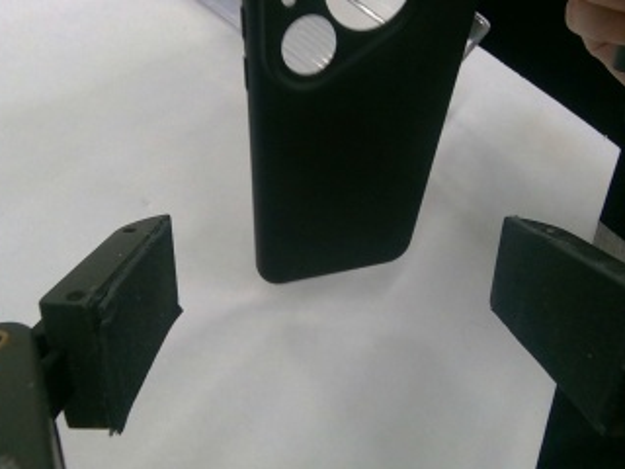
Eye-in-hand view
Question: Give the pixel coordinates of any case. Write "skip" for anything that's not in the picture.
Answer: [346, 147]

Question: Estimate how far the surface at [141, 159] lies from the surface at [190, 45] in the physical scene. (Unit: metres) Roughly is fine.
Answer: Roughly 0.11 m

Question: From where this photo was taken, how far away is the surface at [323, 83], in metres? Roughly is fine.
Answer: Roughly 0.14 m

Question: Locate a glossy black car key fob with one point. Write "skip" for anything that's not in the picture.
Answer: skip

